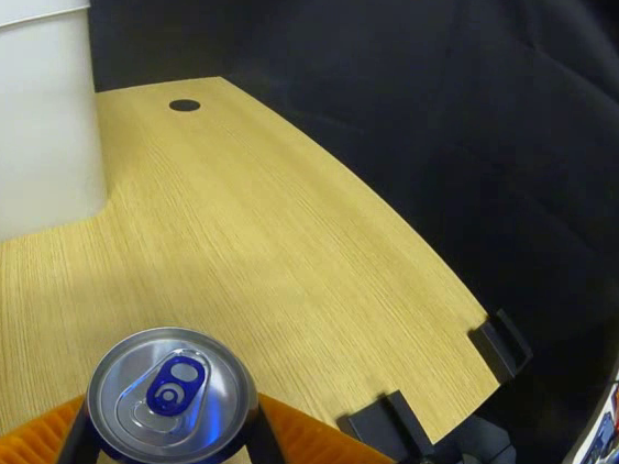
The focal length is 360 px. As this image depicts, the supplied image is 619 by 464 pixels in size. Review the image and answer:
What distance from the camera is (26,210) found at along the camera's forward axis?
24.5cm

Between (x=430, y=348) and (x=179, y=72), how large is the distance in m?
0.641

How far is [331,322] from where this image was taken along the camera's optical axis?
0.286 m

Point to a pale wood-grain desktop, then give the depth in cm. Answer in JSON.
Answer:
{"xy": [230, 232], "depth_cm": 33.2}

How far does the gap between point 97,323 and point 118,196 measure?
171 millimetres

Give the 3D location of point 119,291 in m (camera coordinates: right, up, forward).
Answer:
(-0.150, -0.055, 0.250)

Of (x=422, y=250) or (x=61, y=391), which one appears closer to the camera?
(x=61, y=391)

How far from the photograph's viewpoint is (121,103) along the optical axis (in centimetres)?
49.6

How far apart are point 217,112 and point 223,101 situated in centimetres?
5.6

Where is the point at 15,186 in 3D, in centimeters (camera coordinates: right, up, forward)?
(-24.1, 5.1, 22.2)

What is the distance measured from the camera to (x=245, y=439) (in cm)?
11.5

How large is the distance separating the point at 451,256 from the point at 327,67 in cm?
48.9

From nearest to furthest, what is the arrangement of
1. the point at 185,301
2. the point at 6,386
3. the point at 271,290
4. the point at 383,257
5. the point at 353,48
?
1. the point at 6,386
2. the point at 185,301
3. the point at 271,290
4. the point at 383,257
5. the point at 353,48

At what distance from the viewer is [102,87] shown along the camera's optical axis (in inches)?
20.29

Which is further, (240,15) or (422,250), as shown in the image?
(240,15)

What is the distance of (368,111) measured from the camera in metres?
0.679

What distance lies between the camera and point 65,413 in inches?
3.76

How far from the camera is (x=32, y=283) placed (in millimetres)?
227
